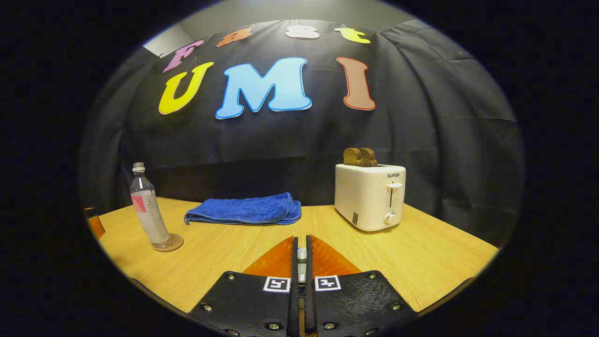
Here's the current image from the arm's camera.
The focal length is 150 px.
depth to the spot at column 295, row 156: 502 mm
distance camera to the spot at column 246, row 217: 370 mm
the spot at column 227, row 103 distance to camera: 463 mm
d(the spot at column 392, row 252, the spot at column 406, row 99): 649 mm
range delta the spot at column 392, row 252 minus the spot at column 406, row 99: -254 mm
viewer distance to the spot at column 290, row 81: 470 mm
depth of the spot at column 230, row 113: 468 mm
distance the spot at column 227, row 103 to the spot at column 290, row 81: 259 mm
